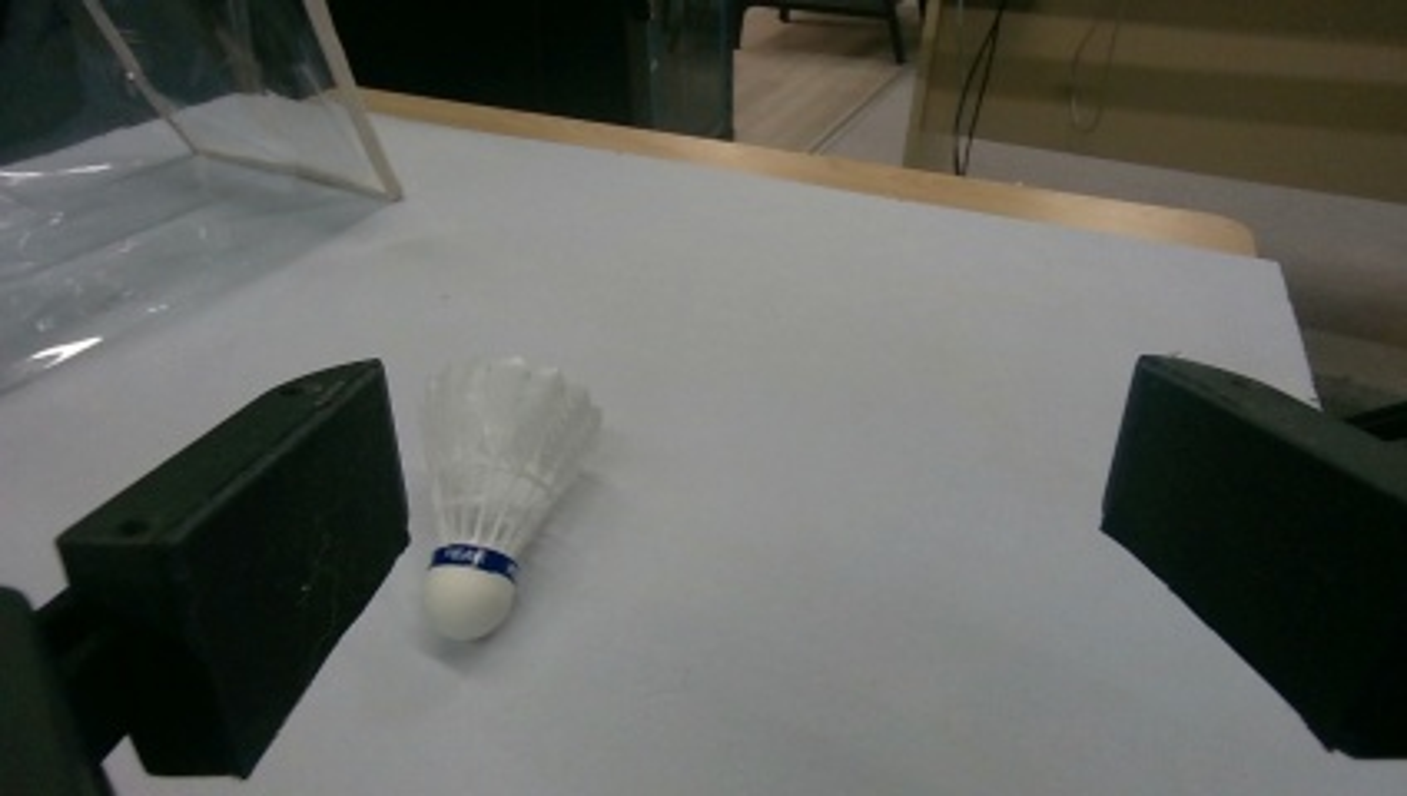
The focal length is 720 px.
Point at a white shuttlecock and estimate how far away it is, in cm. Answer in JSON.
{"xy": [509, 422], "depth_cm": 22.3}
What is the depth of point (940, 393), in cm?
29.9
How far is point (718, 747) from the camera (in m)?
0.189
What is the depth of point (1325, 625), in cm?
6.7
